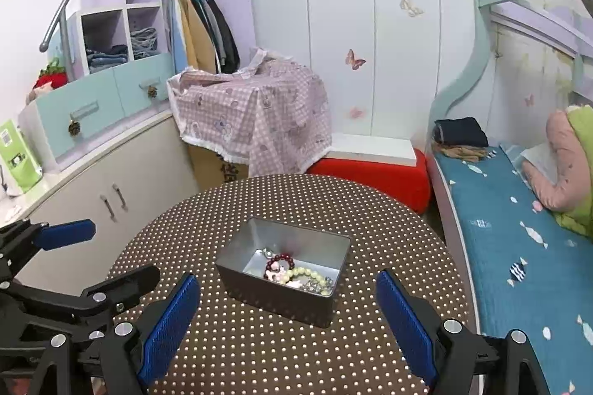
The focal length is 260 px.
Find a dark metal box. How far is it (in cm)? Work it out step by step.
Position in the image: (321, 251)
Edges: (269, 311), (289, 225)
Span in pixels = √((289 − 269)² + (311 − 225)²) = 88 px
True span ≈ 11.5 cm
Depth = focal length × true span ÷ span in pixels = 260 × 11.5 ÷ 88 = 34.0 cm
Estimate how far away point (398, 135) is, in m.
1.535
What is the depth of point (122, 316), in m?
0.298
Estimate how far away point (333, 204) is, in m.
0.479
